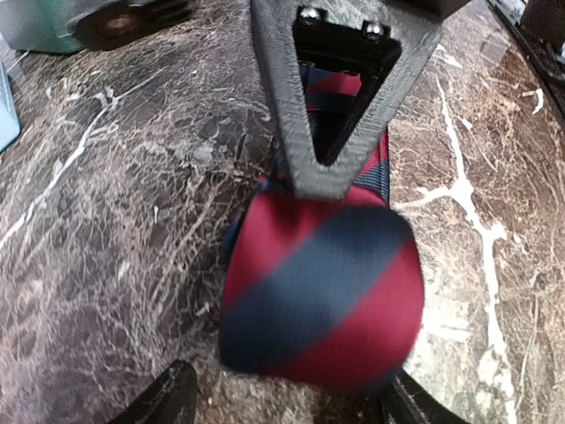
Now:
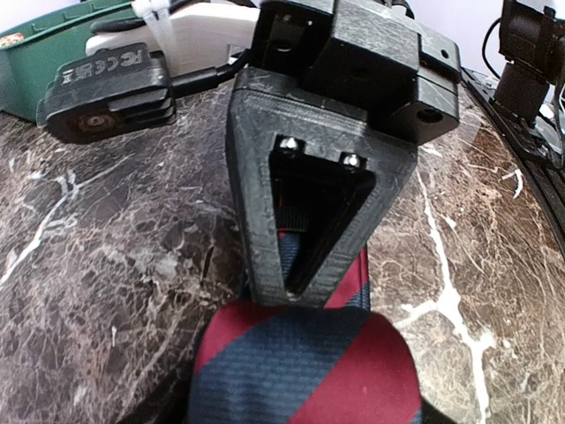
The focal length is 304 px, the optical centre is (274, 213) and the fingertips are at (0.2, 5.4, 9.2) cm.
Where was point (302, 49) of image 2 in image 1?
out of view
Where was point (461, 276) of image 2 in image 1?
[474, 171]
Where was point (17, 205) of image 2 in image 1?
[59, 123]
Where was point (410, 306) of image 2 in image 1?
[425, 189]
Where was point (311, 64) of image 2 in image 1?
out of view
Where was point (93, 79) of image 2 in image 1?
out of view
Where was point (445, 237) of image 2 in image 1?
[461, 135]
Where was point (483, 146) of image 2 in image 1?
[505, 63]
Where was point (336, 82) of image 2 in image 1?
out of view
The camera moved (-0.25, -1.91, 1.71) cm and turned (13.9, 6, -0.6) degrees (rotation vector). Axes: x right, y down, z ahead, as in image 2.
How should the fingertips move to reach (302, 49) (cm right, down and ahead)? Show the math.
Same point in image 1: out of view, so can't triangulate
Depth: about 8.3 cm
Right of the camera: about 0.8 cm
Down from the camera: about -5.0 cm
Offset = (right, down, depth) - fingertips = (0.8, -5.0, 8.3) - (0.2, 5.4, 9.2) = (0.6, -10.4, -0.9) cm
Between the fingers? no
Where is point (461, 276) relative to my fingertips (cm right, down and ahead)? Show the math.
Same point in image 1: (474, 171)
Lens distortion: too large to triangulate
Depth: about 13.4 cm
Right of the camera: about 9.6 cm
Down from the camera: about 3.3 cm
Offset = (right, down, depth) - fingertips = (9.6, 3.3, 13.4) - (0.2, 5.4, 9.2) = (9.4, -2.1, 4.2) cm
Between the fingers? no
